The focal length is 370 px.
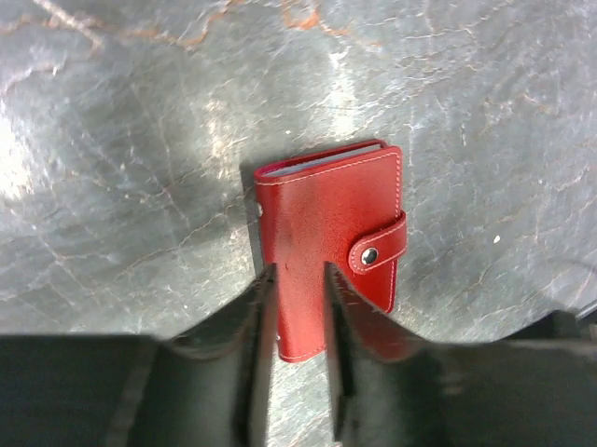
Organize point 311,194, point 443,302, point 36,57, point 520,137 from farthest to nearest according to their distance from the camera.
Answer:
point 443,302
point 520,137
point 311,194
point 36,57

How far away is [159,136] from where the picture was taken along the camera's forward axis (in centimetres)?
13.7

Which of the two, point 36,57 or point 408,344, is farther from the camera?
point 36,57

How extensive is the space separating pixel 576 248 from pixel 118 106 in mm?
408

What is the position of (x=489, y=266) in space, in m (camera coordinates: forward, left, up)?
(0.285, -0.145, -0.033)

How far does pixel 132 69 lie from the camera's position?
12.5 centimetres

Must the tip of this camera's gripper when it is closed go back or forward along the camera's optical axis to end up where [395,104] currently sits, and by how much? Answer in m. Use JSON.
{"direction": "forward", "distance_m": 0.036}

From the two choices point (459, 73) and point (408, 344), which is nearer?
point (408, 344)

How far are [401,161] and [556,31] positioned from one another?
0.485 feet

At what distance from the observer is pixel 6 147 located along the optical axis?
11.6 centimetres

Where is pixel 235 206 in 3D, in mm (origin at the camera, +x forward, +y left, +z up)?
(162, 30, 8)

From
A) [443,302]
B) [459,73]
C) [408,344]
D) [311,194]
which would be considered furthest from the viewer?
[443,302]

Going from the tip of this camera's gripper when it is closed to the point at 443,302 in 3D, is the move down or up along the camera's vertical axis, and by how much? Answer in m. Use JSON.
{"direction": "down", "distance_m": 0.038}

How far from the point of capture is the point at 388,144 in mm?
192

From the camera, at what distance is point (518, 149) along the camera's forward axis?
250mm

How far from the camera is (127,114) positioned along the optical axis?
0.424 ft

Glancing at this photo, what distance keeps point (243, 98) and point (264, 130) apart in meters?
0.02

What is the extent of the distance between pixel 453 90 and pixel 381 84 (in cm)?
5.2

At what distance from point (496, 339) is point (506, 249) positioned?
0.336 ft

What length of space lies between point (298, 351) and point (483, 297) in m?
0.18

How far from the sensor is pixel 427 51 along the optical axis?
0.602 feet

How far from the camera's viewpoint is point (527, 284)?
0.33 m

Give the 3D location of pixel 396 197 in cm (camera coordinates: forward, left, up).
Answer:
(18.8, -4.8, 1.4)

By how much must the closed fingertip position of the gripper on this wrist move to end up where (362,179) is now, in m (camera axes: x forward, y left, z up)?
(0.023, -0.029, 0.041)

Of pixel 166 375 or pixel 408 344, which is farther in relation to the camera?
pixel 408 344

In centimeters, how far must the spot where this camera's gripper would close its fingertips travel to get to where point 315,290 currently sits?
3.6

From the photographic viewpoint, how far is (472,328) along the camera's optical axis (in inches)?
12.13
